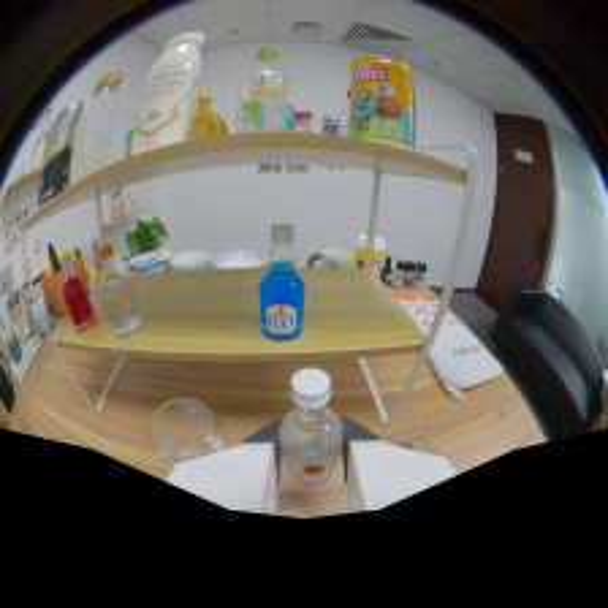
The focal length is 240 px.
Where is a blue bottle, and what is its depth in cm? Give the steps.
Location: (280, 289)
Opposite edges: (261, 283), (302, 283)
Span in pixels = 302 - 261 = 41 px
Real span ≈ 3.3 cm
Depth = focal length * real span / span in pixels = 240 * 3.3 / 41 = 19.3 cm
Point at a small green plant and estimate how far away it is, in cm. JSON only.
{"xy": [150, 234], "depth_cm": 115.1}
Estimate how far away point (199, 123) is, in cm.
18.7
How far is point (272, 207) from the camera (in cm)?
182.5
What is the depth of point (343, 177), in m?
1.742
